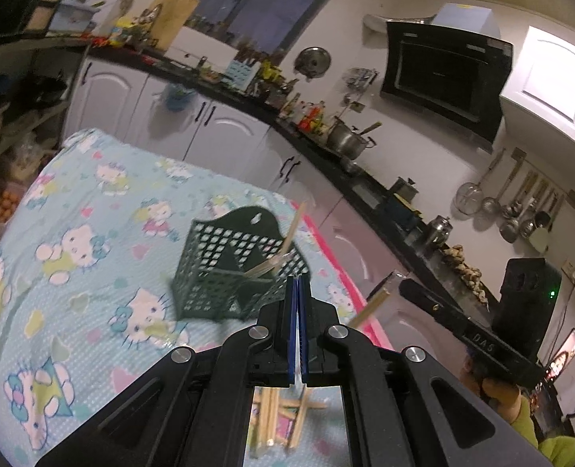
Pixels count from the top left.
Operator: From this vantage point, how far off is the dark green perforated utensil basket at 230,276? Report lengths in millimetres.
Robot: About 284 mm.
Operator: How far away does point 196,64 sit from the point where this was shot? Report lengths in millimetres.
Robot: Roughly 1396 mm from the viewpoint.
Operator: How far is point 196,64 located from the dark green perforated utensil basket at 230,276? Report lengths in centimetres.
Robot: It comes to 180.3 cm.
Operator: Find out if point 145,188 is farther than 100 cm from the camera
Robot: no
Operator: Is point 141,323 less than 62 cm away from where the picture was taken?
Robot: yes
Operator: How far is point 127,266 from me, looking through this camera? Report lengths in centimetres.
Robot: That's 30.6 cm.
